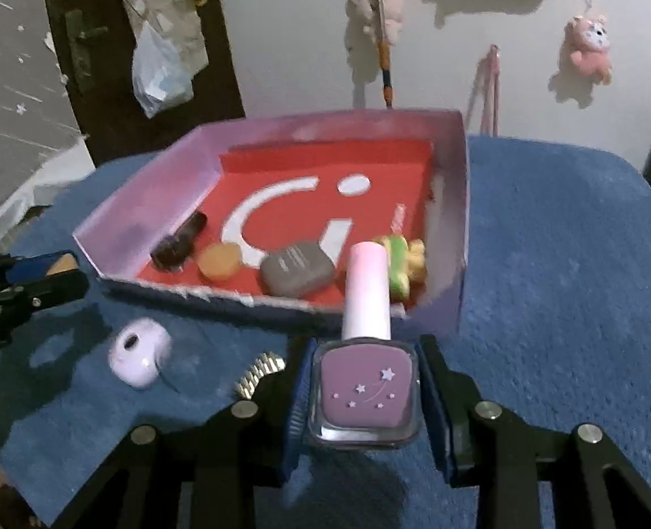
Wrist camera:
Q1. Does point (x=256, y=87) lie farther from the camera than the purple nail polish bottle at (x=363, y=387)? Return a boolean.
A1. True

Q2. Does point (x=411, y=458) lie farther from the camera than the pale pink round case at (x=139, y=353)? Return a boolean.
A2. False

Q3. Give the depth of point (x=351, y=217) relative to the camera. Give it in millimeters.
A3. Somewhere near 304 millimeters.

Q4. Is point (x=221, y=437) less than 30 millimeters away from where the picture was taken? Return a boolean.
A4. False

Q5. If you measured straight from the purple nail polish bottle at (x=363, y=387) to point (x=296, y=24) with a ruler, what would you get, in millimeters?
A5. They're about 1416 millimeters apart.

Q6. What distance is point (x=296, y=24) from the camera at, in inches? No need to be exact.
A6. Somewhere near 44 inches.

